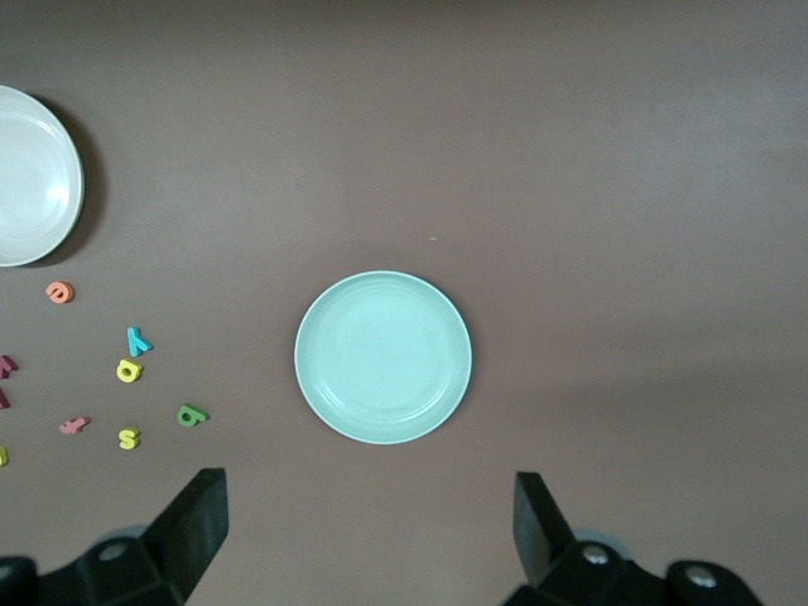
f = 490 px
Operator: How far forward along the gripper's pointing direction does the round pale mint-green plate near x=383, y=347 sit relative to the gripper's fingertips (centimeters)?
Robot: 40.2
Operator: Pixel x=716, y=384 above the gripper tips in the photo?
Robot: yes
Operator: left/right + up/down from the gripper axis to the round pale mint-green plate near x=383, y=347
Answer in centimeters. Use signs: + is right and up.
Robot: (-1.3, -3.7)
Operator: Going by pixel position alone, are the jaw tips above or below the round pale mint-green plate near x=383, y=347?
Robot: below
